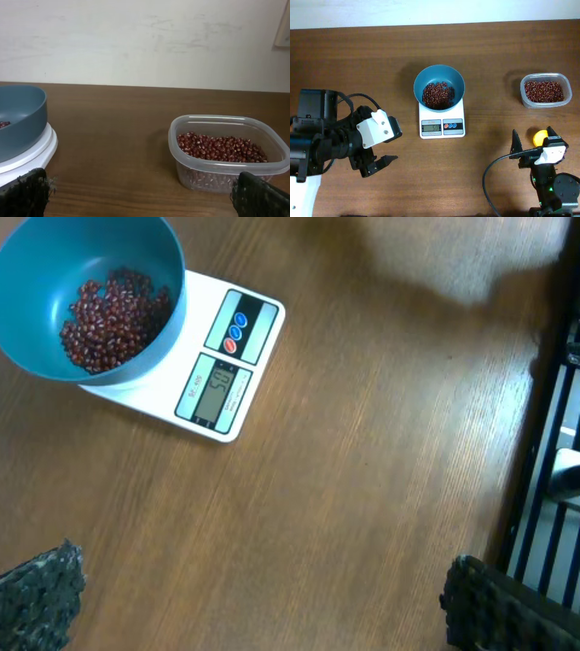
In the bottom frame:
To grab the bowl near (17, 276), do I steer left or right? left
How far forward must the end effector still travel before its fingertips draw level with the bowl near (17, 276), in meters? 0.296 meters
